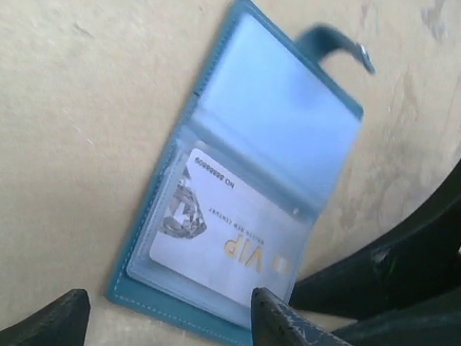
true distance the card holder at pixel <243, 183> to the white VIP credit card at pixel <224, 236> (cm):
2.8
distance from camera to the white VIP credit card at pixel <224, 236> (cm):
19.5
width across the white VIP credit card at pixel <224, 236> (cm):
5.2
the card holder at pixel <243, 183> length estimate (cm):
17.4
